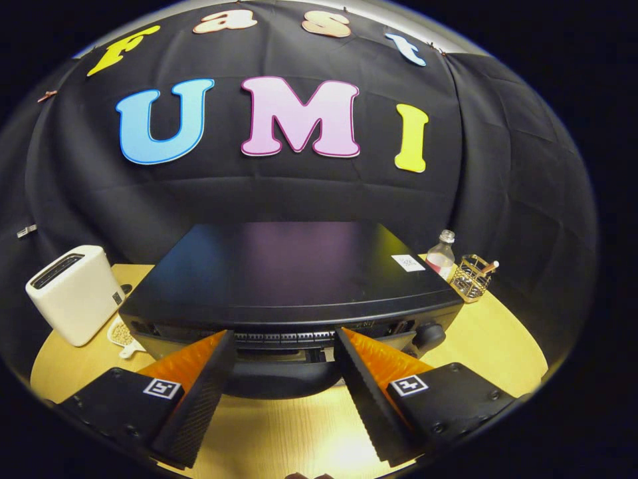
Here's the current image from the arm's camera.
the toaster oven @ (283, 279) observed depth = 19.2 cm
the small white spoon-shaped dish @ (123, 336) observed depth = 23.1 cm
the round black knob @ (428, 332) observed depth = 18.2 cm
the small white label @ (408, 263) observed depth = 24.2 cm
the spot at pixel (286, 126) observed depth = 54.7 cm
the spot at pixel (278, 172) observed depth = 59.6 cm
